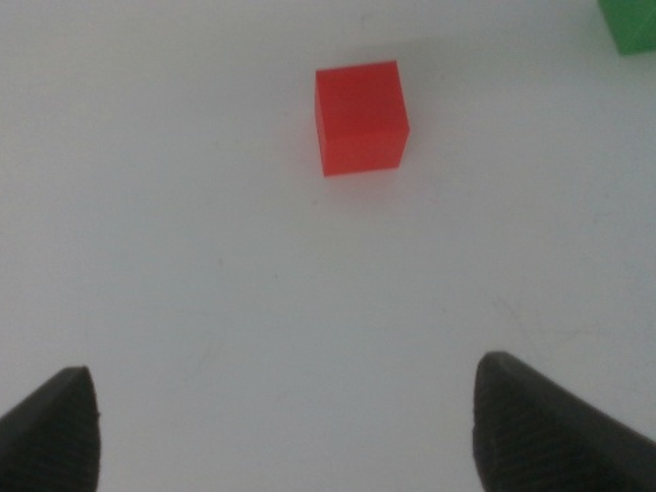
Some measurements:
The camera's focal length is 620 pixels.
Distance, please: fingertips to the green cube.
Answer: It measures 15.6 inches.
